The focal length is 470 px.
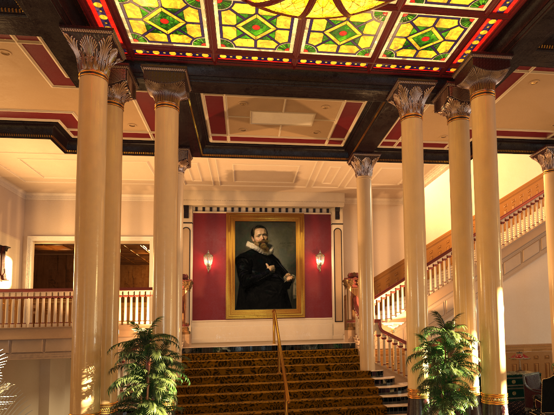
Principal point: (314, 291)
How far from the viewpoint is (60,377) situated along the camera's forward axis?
16.7 m

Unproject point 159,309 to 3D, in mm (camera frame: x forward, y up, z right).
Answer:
(6891, -274, -2263)

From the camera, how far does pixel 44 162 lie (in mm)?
12031

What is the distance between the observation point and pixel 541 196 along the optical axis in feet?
42.4

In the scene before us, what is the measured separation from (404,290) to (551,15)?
34.9 ft

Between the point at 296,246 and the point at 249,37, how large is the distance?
891 centimetres

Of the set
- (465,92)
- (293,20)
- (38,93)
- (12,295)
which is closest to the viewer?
(293,20)

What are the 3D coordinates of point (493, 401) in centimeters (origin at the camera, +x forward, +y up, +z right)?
(668, -156, 257)

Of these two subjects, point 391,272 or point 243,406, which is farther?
point 391,272

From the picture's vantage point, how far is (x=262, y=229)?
50.4 feet

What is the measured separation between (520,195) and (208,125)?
12140 millimetres

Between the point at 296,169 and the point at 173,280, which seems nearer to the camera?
the point at 173,280

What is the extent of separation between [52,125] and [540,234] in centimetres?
1215

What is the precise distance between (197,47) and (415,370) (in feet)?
19.7

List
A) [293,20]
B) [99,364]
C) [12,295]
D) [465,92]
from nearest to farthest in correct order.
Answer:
[99,364] → [293,20] → [465,92] → [12,295]

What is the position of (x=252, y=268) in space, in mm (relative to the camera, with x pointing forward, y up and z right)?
(15210, 724, -2004)

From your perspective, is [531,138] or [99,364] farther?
[531,138]

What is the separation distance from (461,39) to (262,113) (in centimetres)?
397

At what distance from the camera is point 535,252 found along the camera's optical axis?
12823 millimetres

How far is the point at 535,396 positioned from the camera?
26.2 feet

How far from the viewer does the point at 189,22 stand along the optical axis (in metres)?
6.51

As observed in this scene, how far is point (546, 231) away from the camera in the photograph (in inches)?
424

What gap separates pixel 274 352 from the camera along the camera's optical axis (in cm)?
1104
